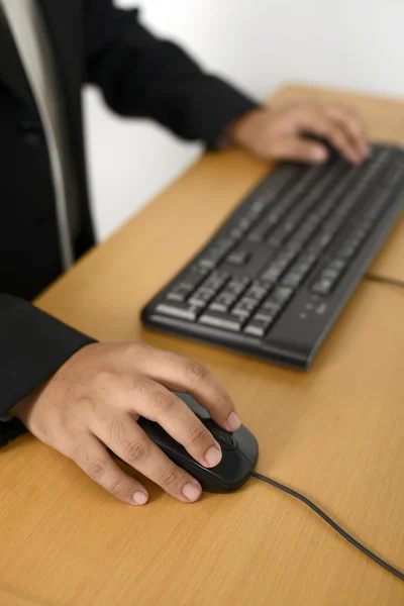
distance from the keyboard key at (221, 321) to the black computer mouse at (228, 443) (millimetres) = 146
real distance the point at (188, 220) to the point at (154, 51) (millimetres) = 332
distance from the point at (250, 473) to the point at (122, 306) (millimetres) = 249
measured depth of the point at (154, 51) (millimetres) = 1355
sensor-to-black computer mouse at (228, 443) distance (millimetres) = 791
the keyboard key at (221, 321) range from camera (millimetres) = 907
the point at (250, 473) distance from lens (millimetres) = 788
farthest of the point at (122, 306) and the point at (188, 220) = point at (188, 220)
